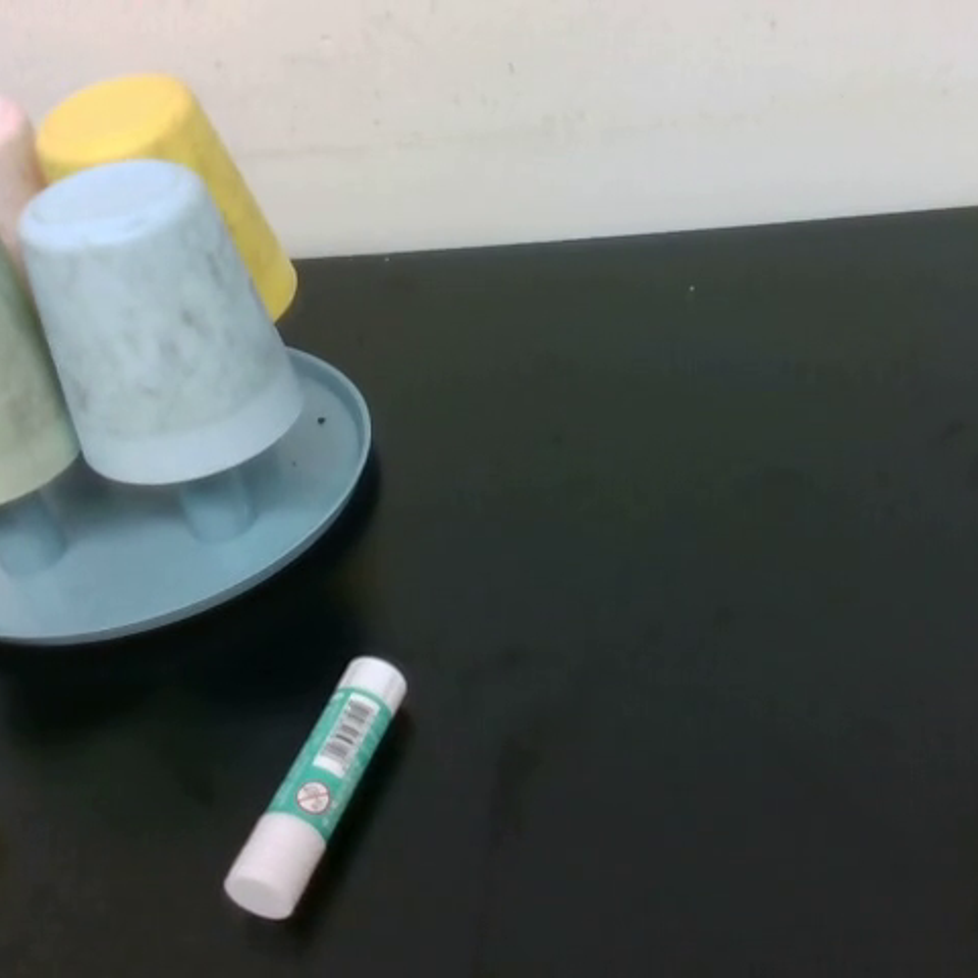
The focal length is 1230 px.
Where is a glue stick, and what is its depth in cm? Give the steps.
Position in the image: (269, 875)
Endpoints: (250, 912), (384, 663)
Size in the image = sqrt((384 - 250)**2 + (912 - 663)**2) = 283 px
Real size ~ 7.6 cm
Depth = focal length * real size / size in the image = 1230 * 7.6 / 283 = 33.0 cm
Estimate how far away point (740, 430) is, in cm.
45.3
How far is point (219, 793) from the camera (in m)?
0.347
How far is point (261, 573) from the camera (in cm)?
40.6
